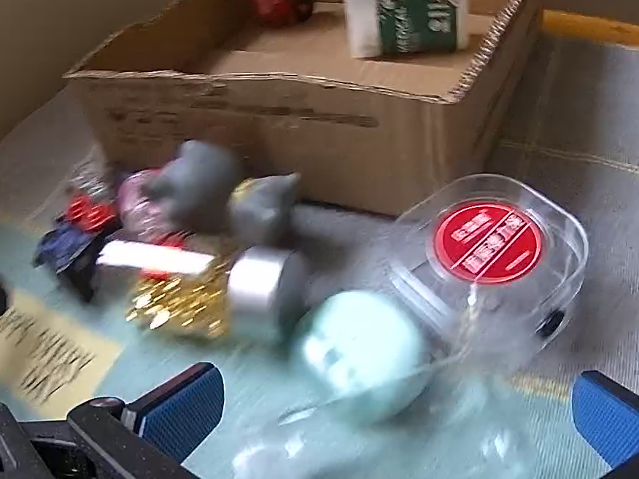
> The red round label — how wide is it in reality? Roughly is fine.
approx. 4 centimetres
